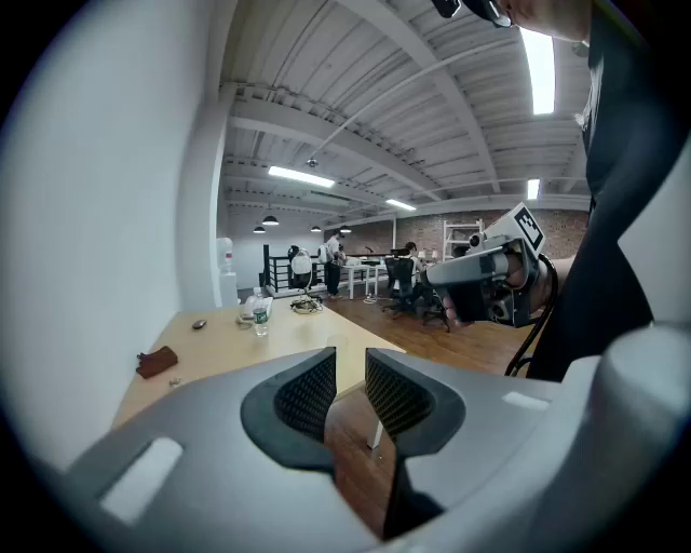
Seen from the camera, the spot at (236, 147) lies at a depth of 6.8 ft.
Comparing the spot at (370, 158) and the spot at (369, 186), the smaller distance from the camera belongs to the spot at (370, 158).
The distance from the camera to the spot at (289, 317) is 3.1 ft.
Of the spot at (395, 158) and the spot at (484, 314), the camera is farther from the spot at (395, 158).
